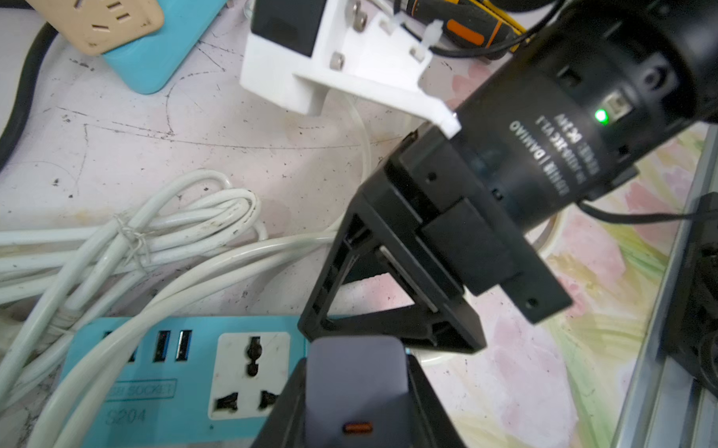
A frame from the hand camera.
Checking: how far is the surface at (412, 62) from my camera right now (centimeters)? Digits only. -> 9
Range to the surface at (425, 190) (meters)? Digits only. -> 0.08
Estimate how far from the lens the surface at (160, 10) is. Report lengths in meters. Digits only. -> 0.17
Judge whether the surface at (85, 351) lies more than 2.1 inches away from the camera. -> yes
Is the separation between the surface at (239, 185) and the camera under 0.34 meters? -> yes
